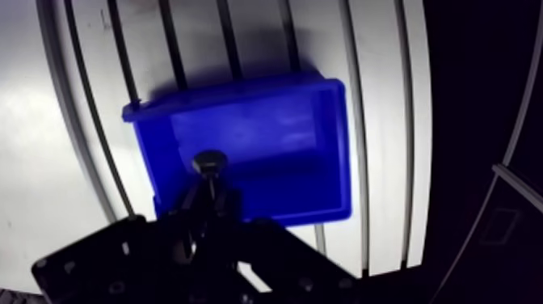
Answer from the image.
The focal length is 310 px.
Depth reading at the spot at pixel (236, 149)? Use a full sentence.
The camera sees the spot at pixel (236, 149) at a depth of 284 millimetres.

Order the spot at pixel (373, 249) and the spot at pixel (373, 44) by distance to the camera: which is closest? Use a full sentence.
Of the spot at pixel (373, 249) and the spot at pixel (373, 44), the lower depth value goes to the spot at pixel (373, 44).

Checking: how far is the spot at pixel (349, 221) from the spot at pixel (14, 69)? Use a full sentence.
The spot at pixel (349, 221) and the spot at pixel (14, 69) sit about 400 millimetres from each other.

what is distance between the spot at pixel (373, 249) and the spot at pixel (367, 98)
Use a full sentence.
The 3D distance between the spot at pixel (373, 249) and the spot at pixel (367, 98) comes to 174 millimetres.

From the camera's point of view, which is nearer: the spot at pixel (474, 213) or the spot at pixel (14, 69)? Use a full sentence.
The nearer to the camera, of the spot at pixel (474, 213) and the spot at pixel (14, 69), is the spot at pixel (14, 69).

Please compute the straight-line distance between the spot at pixel (373, 44) and the spot at pixel (474, 213). Use a full sentence.
distance from the spot at pixel (373, 44) to the spot at pixel (474, 213) is roughly 1638 millimetres

